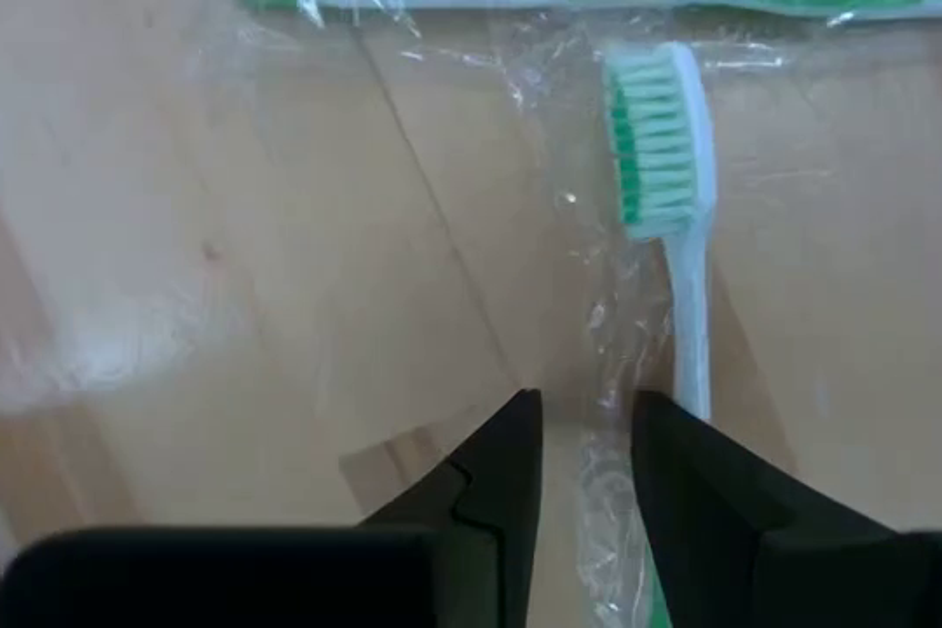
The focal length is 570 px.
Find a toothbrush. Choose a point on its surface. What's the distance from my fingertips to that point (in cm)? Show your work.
Where the fingertips would meet: pixel (589, 414), depth ≈ 10.9 cm
Toothbrush: pixel (656, 105), depth ≈ 9.1 cm
Forward = object depth - fingertip depth = 9.1 - 10.9 = -1.8 cm
Right of the fingertips ≈ 0.9 cm
Down from the fingertips ≈ -5.2 cm
Straight-line distance = √(forward² + right² + down²) = √((-1.8)² + 0.9² + (-5.2)²) = 5.6 cm
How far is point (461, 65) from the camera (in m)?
0.102
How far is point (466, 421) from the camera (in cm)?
11.2
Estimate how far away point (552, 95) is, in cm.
10.0
